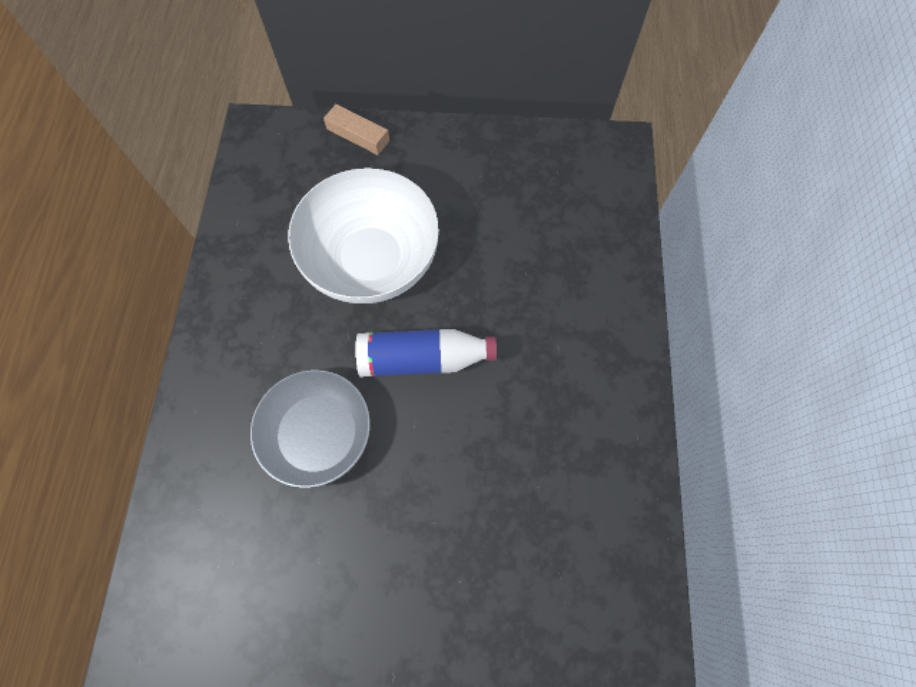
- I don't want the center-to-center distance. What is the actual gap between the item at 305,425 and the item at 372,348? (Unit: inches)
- 0.6 inches
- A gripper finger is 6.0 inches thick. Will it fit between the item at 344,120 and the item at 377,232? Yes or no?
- no
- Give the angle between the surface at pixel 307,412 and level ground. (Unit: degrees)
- 0 deg
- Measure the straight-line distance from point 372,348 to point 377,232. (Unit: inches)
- 8.0 inches
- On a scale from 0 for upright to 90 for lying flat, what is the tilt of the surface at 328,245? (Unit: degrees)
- 63 deg
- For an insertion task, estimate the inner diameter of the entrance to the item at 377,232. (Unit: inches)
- 7.6 inches
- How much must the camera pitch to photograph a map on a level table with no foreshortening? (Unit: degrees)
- 21 deg
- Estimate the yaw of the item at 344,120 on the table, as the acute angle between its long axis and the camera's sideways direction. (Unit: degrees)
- 31 deg
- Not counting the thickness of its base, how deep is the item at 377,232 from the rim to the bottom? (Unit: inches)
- 2.5 inches
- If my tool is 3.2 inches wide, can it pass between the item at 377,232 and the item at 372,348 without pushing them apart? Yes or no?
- no
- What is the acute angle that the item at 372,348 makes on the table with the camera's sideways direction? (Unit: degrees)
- 3 deg
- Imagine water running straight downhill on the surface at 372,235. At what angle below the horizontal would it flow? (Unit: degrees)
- 1 deg
